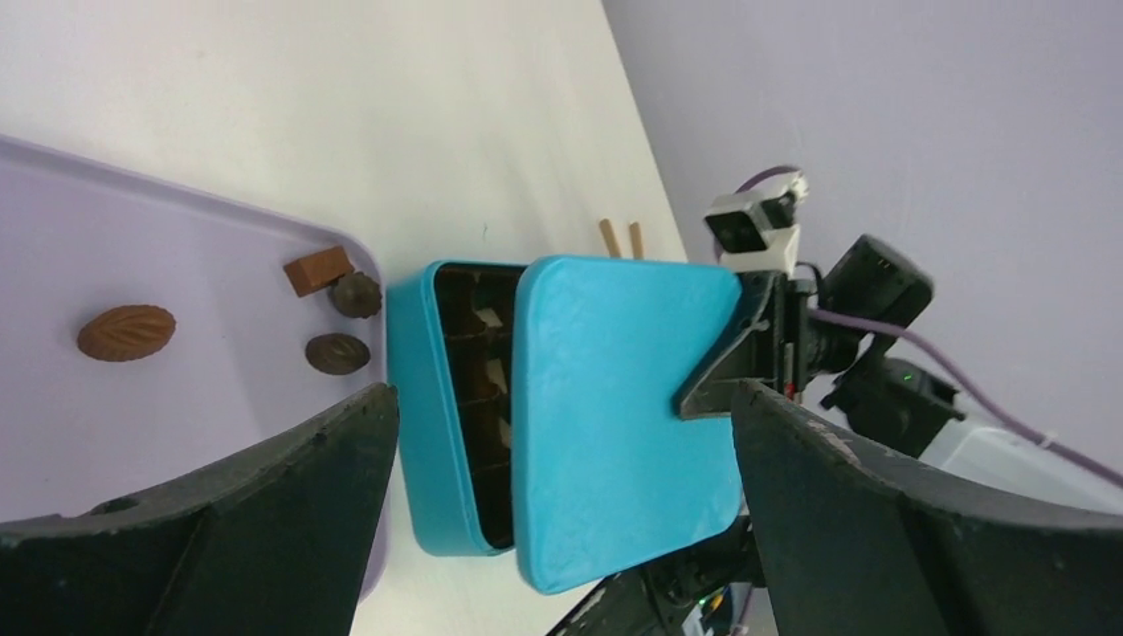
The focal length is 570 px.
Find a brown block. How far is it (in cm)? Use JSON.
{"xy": [314, 270], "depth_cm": 33.2}
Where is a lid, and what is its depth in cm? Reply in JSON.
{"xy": [625, 477], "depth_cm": 33.6}
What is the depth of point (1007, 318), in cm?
66.1
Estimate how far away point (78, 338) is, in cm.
24.8
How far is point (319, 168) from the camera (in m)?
0.371
